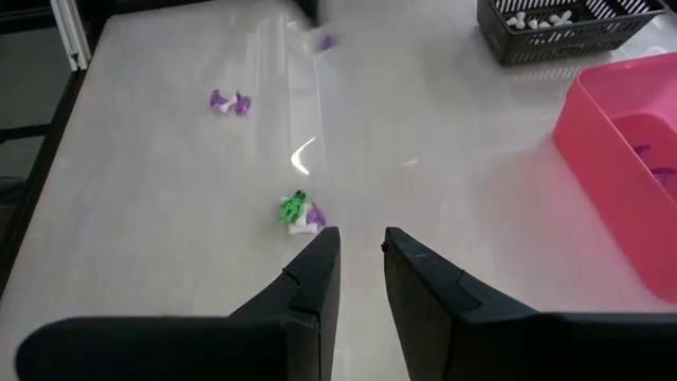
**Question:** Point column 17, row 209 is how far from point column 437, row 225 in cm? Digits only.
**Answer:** 39.9

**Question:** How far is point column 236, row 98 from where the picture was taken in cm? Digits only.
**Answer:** 38.2

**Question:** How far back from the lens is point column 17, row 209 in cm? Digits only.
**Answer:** 33.2

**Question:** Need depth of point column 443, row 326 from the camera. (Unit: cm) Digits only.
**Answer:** 6.5

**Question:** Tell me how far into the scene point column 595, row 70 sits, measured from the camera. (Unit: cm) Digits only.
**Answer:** 27.5

